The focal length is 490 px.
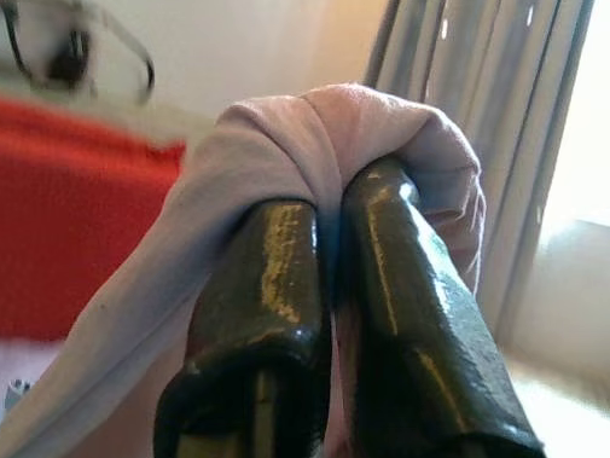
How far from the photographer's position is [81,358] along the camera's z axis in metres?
0.083

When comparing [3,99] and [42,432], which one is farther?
[3,99]

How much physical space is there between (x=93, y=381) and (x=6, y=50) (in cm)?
94.8

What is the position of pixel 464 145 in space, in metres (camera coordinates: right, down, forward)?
(0.032, -0.017, 0.098)

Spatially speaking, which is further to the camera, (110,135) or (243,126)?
(110,135)

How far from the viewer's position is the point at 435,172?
100mm

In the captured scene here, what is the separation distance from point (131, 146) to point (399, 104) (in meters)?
0.968

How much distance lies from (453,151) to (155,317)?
0.065m

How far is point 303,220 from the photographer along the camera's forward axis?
0.071 meters

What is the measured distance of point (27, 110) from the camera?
80.6 cm

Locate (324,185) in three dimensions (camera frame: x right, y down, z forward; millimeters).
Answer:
(3, -7, 82)

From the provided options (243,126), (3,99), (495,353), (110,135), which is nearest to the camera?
(495,353)

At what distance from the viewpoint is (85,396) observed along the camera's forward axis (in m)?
0.084

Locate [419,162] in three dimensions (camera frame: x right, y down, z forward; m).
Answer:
(0.023, -0.014, 0.098)

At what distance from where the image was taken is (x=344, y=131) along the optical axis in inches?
3.41

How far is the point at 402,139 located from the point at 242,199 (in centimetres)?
3.5

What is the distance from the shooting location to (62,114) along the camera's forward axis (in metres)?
0.853

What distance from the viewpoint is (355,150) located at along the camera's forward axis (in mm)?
87

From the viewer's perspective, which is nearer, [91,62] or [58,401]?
[58,401]

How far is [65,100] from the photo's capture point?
928mm

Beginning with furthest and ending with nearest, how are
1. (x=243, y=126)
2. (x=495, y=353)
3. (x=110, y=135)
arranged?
(x=110, y=135) > (x=243, y=126) > (x=495, y=353)
